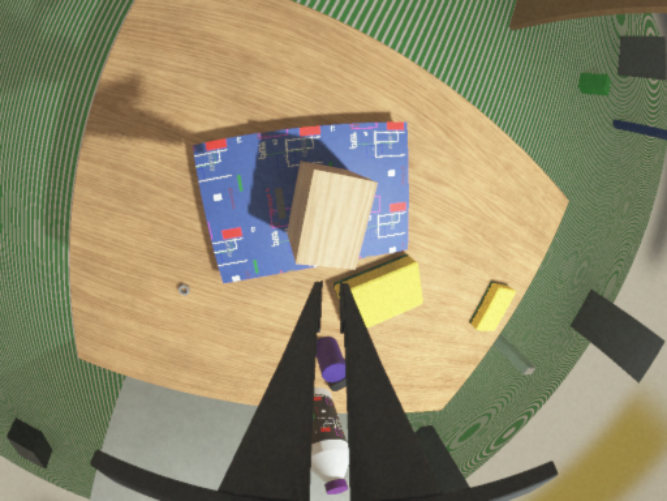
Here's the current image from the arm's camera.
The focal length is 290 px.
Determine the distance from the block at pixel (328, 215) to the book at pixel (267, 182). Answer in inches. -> Somewhere around 3 in.
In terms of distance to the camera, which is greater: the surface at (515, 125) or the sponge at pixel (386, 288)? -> The surface at (515, 125), it's more distant.
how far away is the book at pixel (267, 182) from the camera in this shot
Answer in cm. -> Close to 26 cm.
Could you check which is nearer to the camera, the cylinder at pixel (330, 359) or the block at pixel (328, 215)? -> That's the block.
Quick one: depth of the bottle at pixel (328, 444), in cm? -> About 33 cm from the camera.
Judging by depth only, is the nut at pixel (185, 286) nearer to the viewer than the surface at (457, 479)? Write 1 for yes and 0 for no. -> 1
